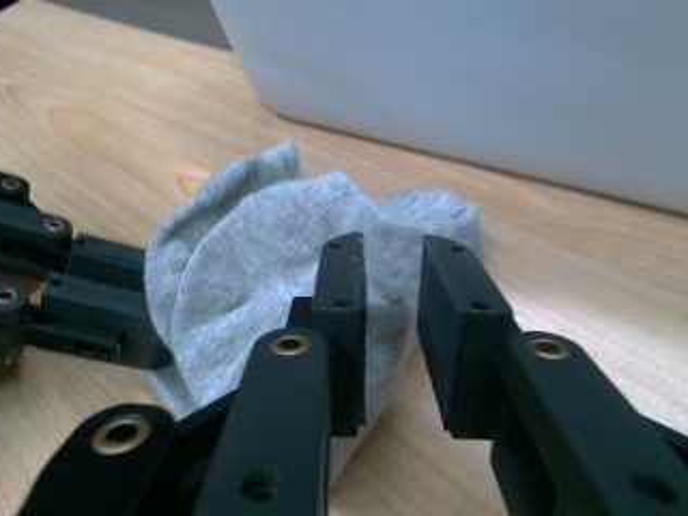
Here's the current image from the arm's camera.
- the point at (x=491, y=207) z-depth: 16 centimetres.
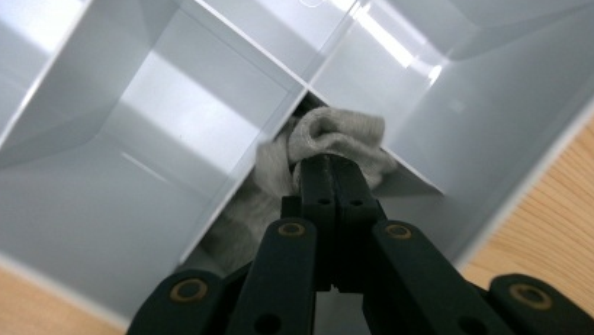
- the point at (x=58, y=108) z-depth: 10 centimetres.
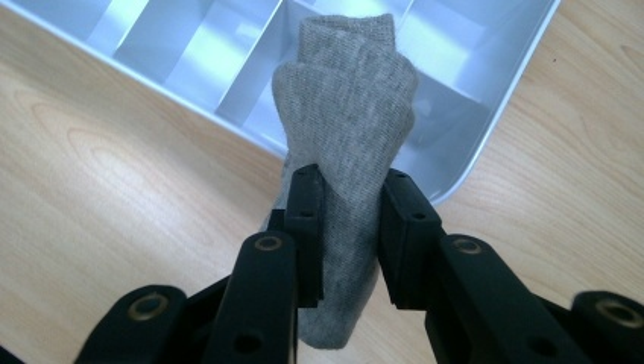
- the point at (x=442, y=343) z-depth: 7 centimetres.
